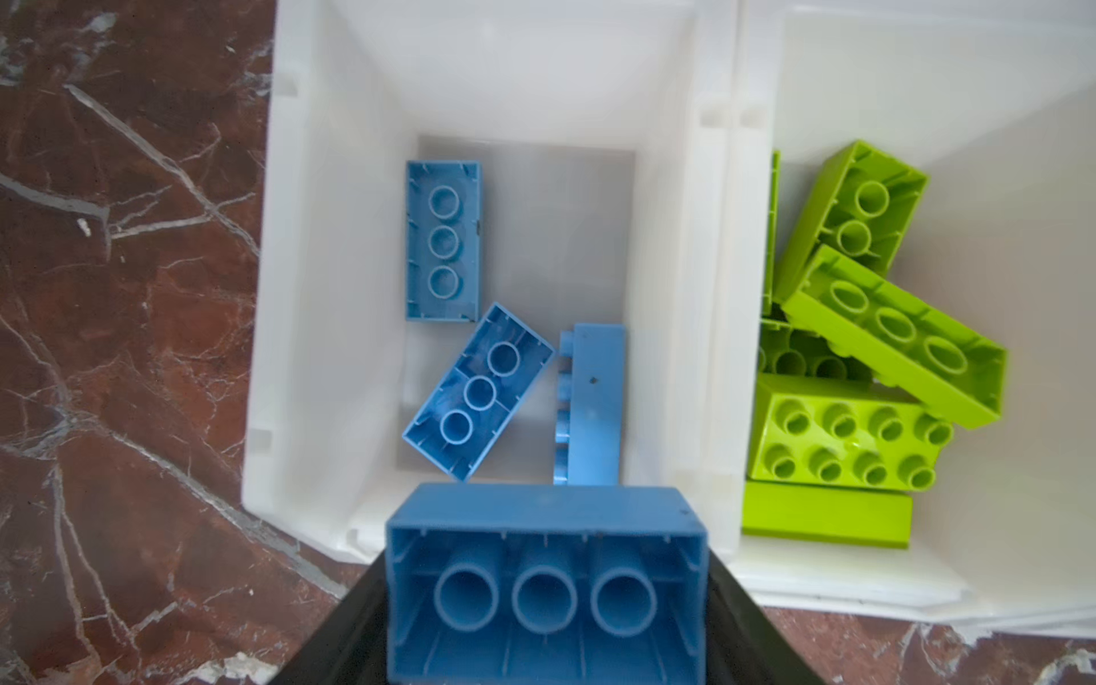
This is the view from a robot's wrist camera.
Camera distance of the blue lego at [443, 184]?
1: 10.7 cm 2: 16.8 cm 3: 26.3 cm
2

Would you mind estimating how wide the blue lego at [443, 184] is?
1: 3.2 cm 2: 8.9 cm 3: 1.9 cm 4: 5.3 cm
1

